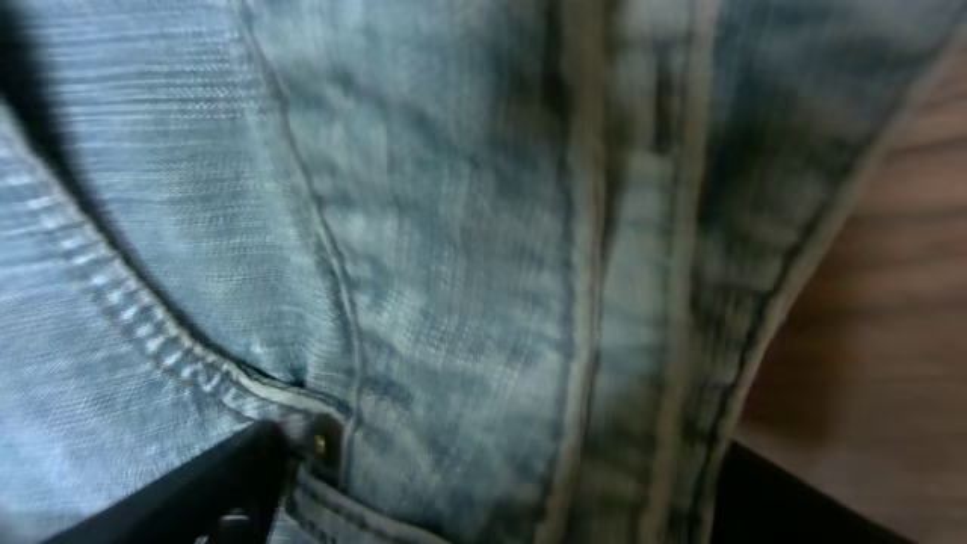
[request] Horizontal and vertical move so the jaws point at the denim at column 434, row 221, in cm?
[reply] Shift it 0.9cm left and 4.0cm up.
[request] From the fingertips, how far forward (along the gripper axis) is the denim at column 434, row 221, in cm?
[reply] 2.0cm from the fingertips.
